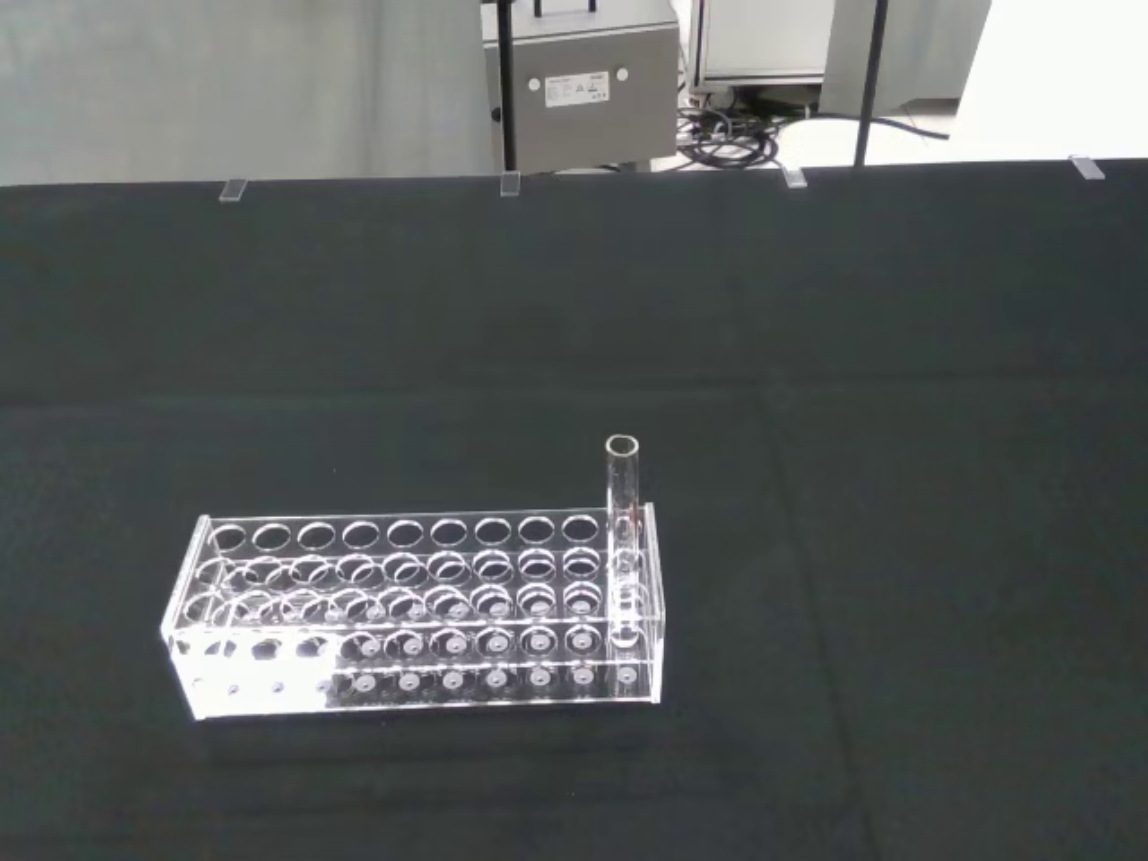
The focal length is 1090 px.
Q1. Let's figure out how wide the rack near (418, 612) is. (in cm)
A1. Around 10.3 centimeters, I'd say.

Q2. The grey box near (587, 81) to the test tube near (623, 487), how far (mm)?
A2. I get 1378 millimeters.

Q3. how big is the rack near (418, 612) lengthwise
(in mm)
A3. Approximately 253 millimeters.

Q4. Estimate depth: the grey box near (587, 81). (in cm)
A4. Estimated at 178.6 centimeters.

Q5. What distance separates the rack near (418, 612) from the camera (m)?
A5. 0.587 meters or so.

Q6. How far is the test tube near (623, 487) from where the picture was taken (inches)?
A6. It's 21.4 inches away.

